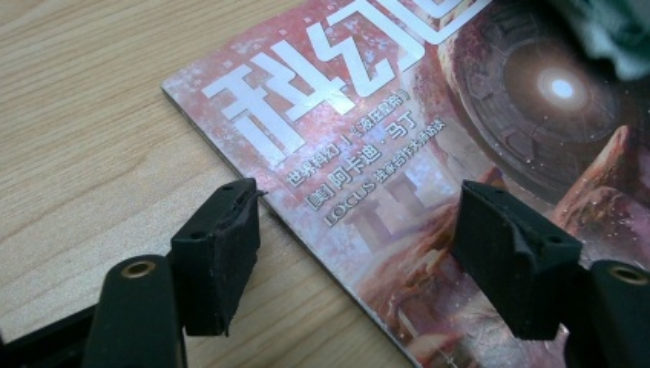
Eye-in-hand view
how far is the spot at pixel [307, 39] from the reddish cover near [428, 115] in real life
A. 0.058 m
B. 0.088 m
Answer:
A. 0.058 m
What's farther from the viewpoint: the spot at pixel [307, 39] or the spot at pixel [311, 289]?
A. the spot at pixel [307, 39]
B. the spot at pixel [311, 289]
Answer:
A. the spot at pixel [307, 39]
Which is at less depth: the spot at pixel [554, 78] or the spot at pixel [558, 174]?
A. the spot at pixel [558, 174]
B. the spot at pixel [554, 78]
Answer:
A. the spot at pixel [558, 174]
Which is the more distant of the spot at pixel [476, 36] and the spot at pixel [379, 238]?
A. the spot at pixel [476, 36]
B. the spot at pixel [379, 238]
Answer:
A. the spot at pixel [476, 36]
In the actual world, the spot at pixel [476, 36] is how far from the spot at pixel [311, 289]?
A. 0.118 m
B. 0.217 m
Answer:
A. 0.118 m
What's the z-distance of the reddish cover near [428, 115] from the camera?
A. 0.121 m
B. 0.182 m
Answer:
A. 0.121 m
